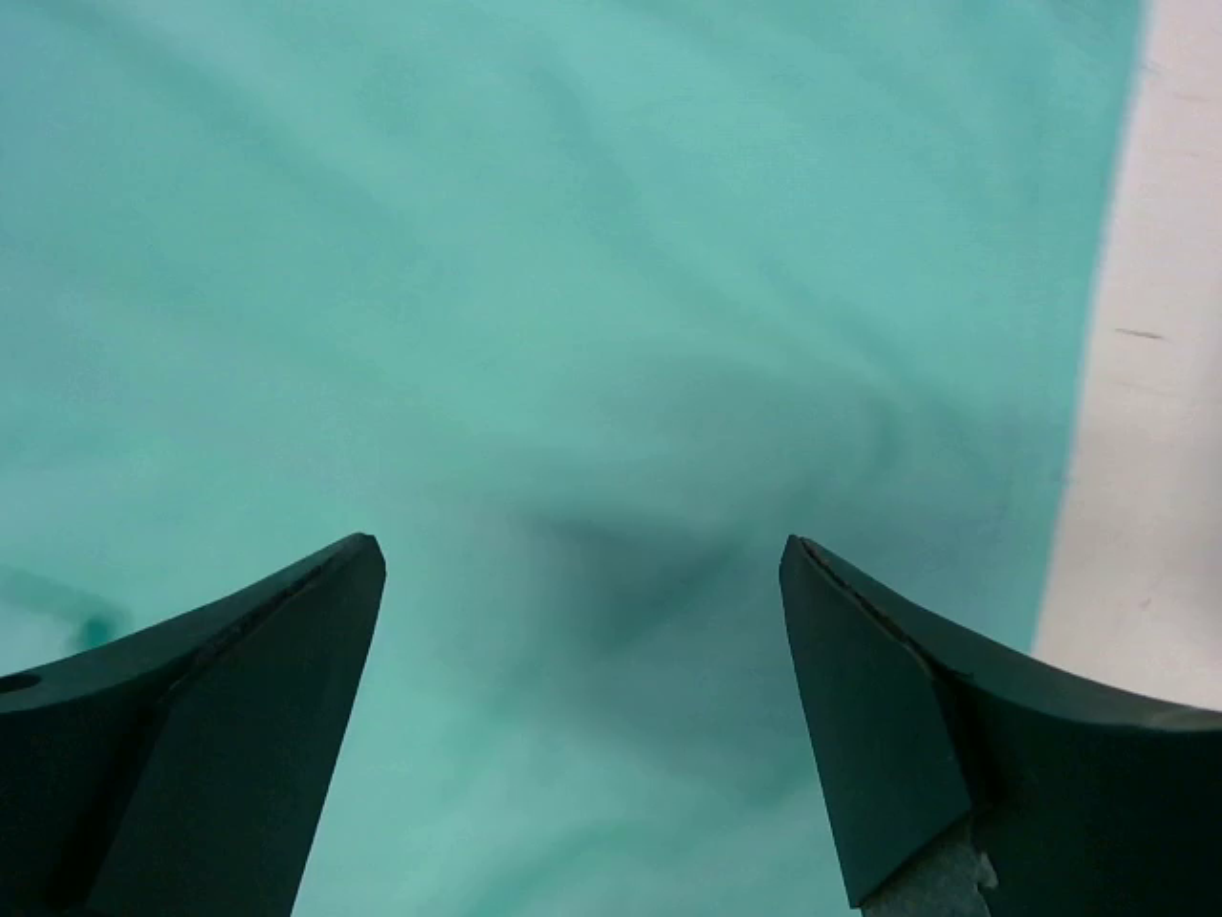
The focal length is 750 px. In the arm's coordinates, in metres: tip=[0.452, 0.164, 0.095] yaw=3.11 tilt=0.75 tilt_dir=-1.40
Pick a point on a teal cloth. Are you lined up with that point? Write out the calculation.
Teal cloth: at (583, 300)
Where the gripper would land if lowered vertically: (641, 481)
Offset right in the image ≈ -0.019 m
Offset up in the image ≈ 0.054 m
Image right, in the arm's axes = (cos(yaw), sin(yaw)) = (cos(3.11), sin(3.11)) = (-1.000, 0.032)
Image up, in the arm's axes = (-sin(yaw), cos(yaw)) = (-0.032, -1.000)
Move = offset right · image right + offset up · image up = -0.019 · (-1.000, 0.032) + 0.054 · (-0.032, -1.000) = (0.017, -0.055) m
Goal = tip + move = (0.452, 0.164) + (0.017, -0.055) = (0.469, 0.109) m
Distance to move = √(0.017² + (-0.055)²) = 0.058 m
Lined up (within 0.02 m)? 0.058 ≥ 0.02, so no
